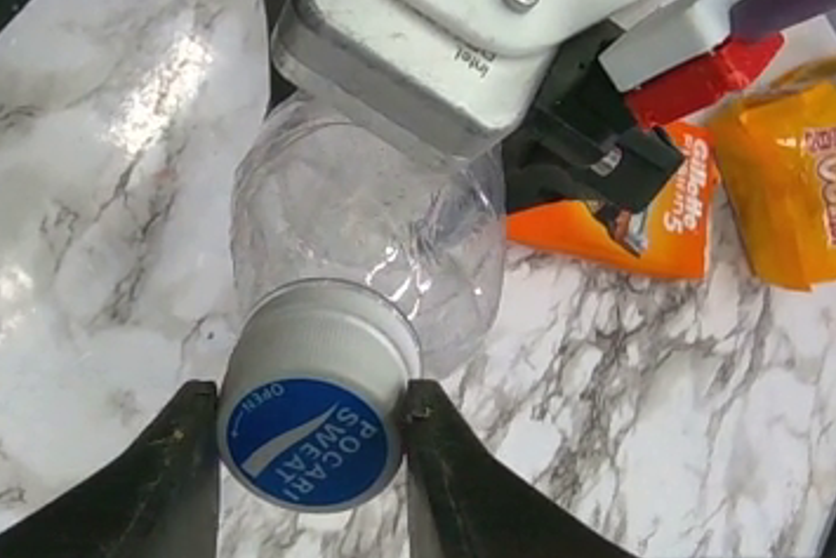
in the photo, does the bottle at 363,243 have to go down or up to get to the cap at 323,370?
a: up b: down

b

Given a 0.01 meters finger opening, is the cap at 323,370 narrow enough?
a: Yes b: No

b

